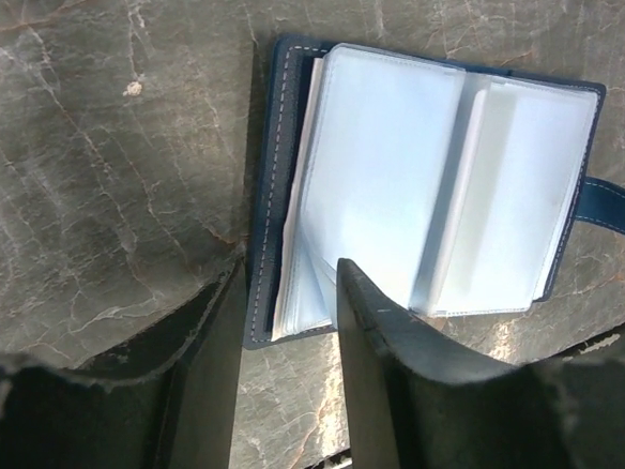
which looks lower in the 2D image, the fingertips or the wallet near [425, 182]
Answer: the fingertips
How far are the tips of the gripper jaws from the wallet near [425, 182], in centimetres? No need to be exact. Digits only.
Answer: 6
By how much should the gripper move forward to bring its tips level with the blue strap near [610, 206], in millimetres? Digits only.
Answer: 51
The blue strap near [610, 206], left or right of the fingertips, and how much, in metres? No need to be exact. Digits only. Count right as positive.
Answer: 0.14
